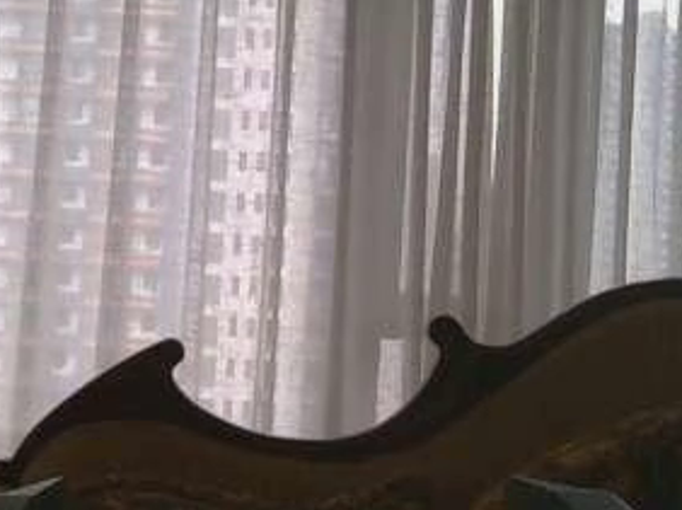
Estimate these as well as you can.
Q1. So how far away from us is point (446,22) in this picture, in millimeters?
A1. 2593 mm

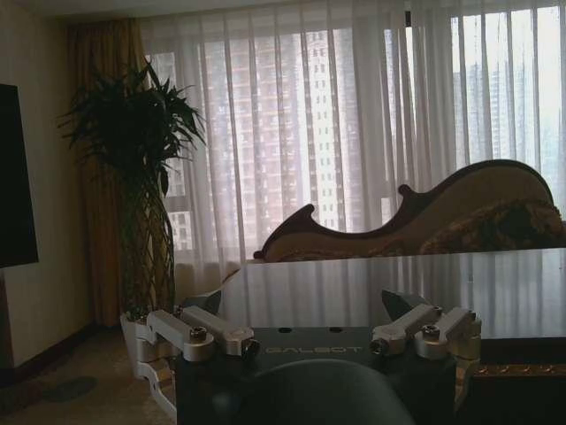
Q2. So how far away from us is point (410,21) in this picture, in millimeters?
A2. 2531 mm

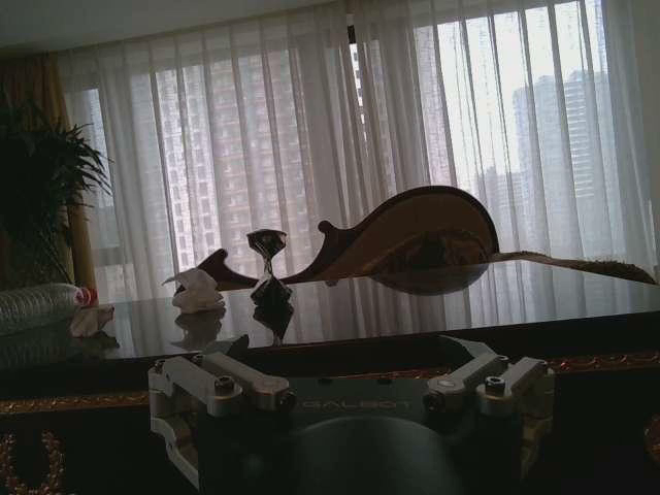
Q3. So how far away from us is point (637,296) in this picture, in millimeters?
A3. 341 mm

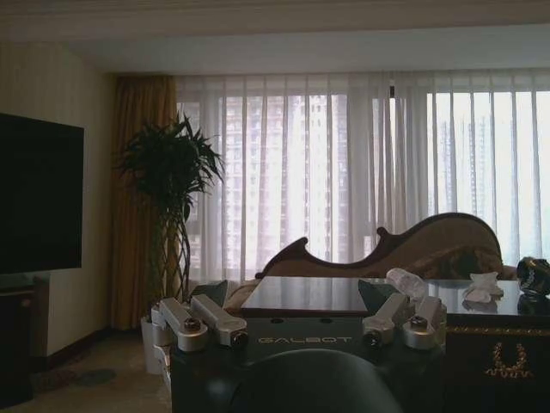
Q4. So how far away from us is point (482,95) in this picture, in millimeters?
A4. 2983 mm

